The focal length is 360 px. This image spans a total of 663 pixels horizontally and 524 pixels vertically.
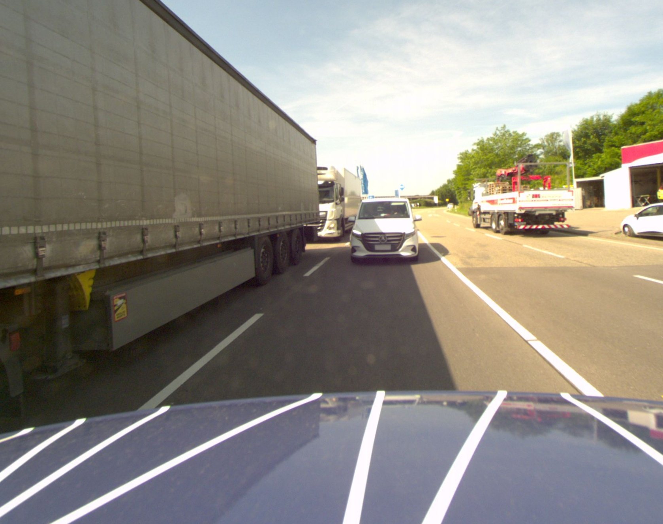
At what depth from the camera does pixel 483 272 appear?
8.55m

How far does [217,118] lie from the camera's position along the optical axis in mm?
5495

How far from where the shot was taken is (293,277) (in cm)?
924

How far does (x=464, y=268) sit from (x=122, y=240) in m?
7.69

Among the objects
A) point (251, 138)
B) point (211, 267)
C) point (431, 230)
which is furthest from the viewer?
point (431, 230)

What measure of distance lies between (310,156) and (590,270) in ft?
29.1

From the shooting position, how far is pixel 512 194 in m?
15.5

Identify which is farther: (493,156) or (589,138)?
(493,156)

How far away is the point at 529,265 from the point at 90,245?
30.8 ft

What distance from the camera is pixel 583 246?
12323mm

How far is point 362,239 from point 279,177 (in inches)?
105

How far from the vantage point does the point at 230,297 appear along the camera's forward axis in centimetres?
619

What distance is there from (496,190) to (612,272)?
12.7m

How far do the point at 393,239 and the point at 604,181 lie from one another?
32.0m

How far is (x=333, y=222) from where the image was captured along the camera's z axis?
16.1 meters

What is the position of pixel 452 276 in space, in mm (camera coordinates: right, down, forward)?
(2821, 334, 8163)

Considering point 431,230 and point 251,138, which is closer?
point 251,138

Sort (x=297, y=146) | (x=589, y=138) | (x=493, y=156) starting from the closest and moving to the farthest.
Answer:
(x=297, y=146) → (x=589, y=138) → (x=493, y=156)

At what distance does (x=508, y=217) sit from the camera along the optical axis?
16.8 meters

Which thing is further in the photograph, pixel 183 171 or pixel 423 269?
pixel 423 269

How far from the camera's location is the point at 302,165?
10.8 m

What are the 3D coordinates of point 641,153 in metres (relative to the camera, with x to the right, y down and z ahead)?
(23.02, -7.93, 23.02)

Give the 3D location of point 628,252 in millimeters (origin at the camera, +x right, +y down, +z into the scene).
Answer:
(9752, -263, 10643)
